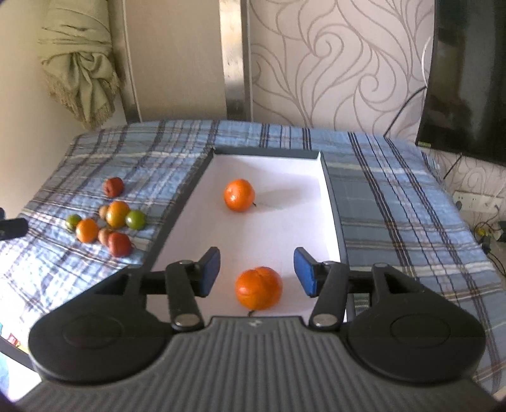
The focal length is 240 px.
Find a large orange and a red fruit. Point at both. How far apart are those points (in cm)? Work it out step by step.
Large orange: pixel (259, 286), depth: about 17.4 cm
Red fruit: pixel (120, 245), depth: about 23.2 cm
Difference across the image: about 15.8 cm
Depth difference = 23.2 - 17.4 = 5.8 cm
Distance = sqrt(difference across the image^2 + depth difference^2) = sqrt(15.8^2 + 5.8^2) = 16.8 cm
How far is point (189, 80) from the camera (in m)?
0.545
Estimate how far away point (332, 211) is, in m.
0.250
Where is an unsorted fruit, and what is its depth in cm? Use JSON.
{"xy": [87, 229], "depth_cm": 25.0}
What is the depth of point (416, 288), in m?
0.062
